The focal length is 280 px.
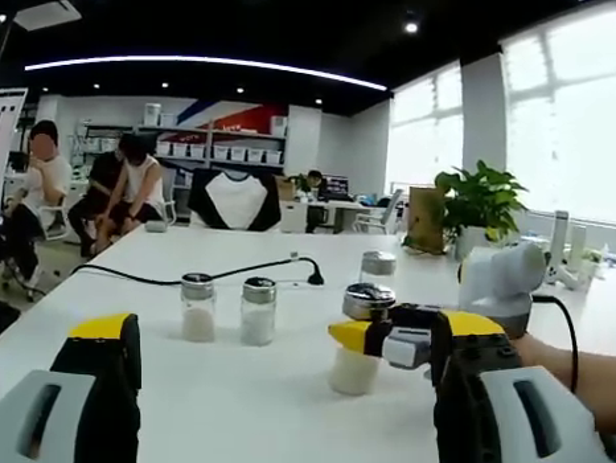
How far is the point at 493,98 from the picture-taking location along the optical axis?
6.982 ft

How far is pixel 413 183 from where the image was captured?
3.684m

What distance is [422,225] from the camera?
99.5cm

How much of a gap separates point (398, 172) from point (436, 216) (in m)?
3.358

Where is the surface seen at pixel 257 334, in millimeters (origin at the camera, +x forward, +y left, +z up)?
(352, 66, -139)

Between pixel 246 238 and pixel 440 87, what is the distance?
3331 mm

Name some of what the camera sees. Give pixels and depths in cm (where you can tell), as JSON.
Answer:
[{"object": "white table", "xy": [254, 409], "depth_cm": 23.6}, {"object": "black cable", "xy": [239, 271]}, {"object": "potted plant", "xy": [480, 201], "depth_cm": 80.2}]

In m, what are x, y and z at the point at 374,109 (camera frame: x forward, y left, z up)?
(4.605, -1.250, 2.182)

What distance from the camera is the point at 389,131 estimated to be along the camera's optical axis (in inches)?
165.61

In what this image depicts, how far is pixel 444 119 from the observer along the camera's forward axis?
2.974 m

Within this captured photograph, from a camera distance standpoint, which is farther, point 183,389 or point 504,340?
point 183,389

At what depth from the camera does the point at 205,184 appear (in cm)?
123.6

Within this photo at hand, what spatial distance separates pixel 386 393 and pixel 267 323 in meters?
0.177

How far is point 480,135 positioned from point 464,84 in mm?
679

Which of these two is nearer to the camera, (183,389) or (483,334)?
(483,334)

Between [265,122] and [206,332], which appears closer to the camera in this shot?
[206,332]

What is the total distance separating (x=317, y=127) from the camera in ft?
16.874

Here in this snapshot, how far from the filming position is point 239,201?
1315 millimetres
